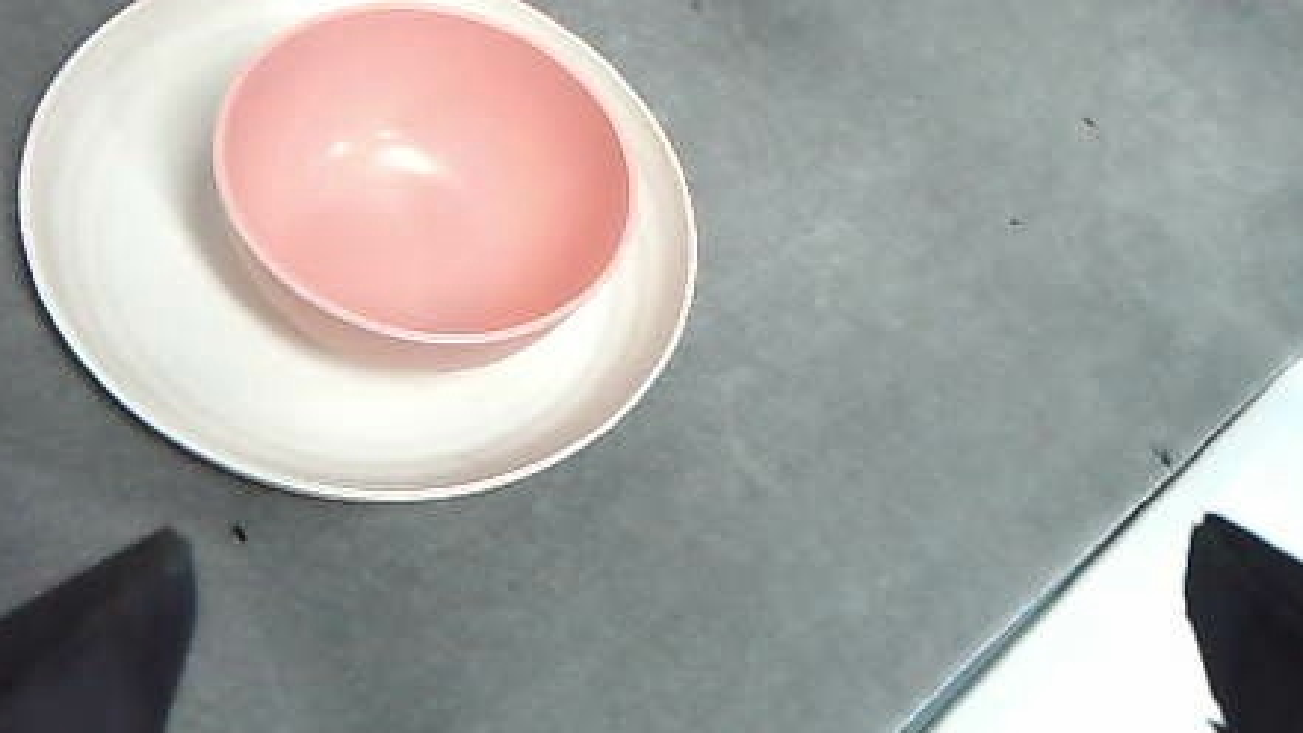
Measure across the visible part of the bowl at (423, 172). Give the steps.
Real span ~ 12.5 cm
Opposite edges: (217, 172), (627, 172)
Span in pixels = 627 - 217 = 410 px
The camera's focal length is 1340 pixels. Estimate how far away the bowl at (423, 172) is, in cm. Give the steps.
Depth = focal length * real span / span in pixels = 1340 * 12.5 / 410 = 40.9 cm
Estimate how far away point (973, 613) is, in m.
0.429
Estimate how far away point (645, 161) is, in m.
0.482
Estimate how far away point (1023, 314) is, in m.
0.510
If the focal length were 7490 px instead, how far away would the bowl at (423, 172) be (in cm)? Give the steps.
Depth = focal length * real span / span in pixels = 7490 * 12.5 / 410 = 228.4 cm
